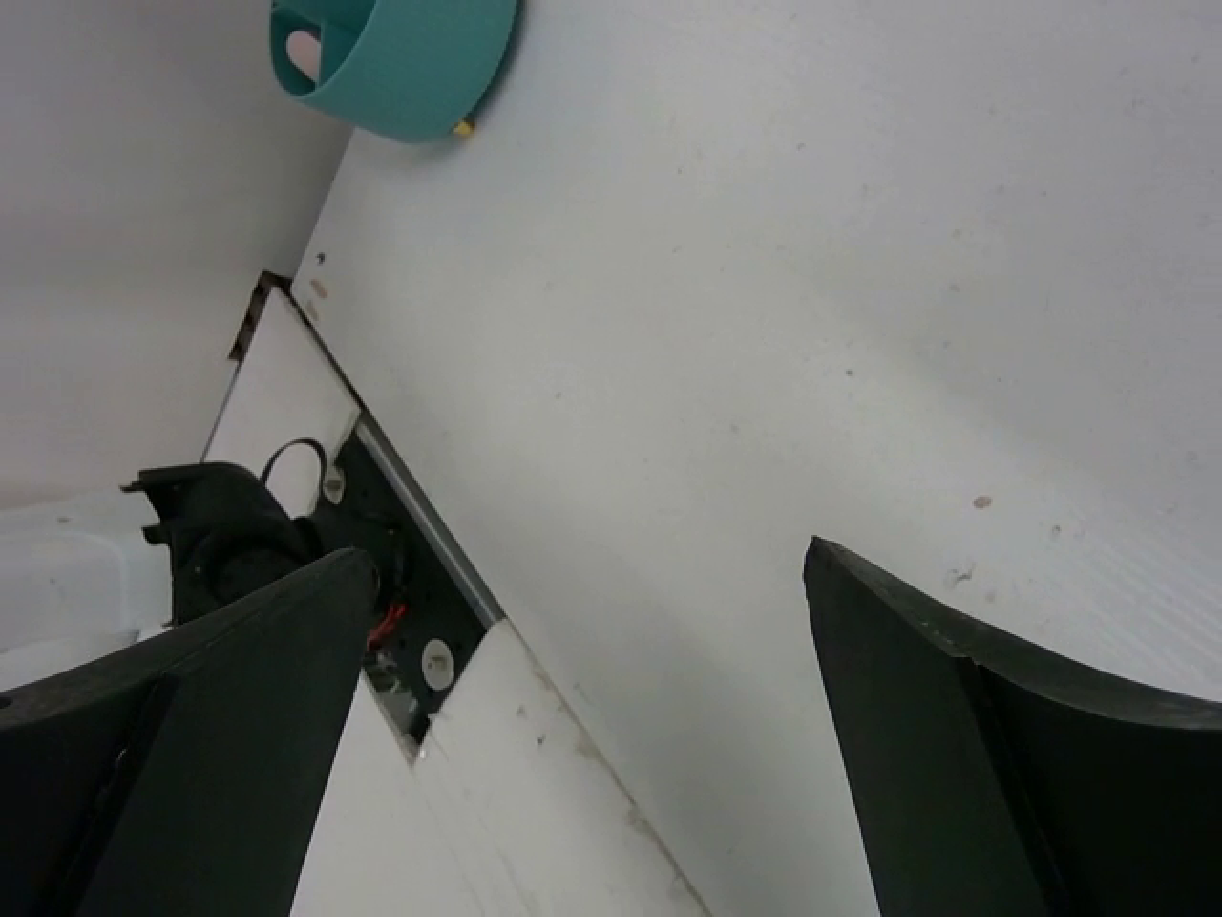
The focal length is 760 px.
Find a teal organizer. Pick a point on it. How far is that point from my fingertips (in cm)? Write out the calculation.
Where the fingertips would meet: at (588, 561), depth ≈ 14.9 cm
Teal organizer: at (409, 65), depth ≈ 40.8 cm
Forward = object depth − fingertip depth = 40.8 − 14.9 = 25.9 cm
Right of the fingertips ≈ -10.6 cm
Down from the fingertips ≈ -23.6 cm
Distance = √(forward² + right² + down²) = √(25.9² + (-10.6)² + (-23.6)²) = 36.6 cm
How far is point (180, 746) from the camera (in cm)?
8.4
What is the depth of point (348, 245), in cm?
57.1
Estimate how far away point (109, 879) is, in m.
0.073
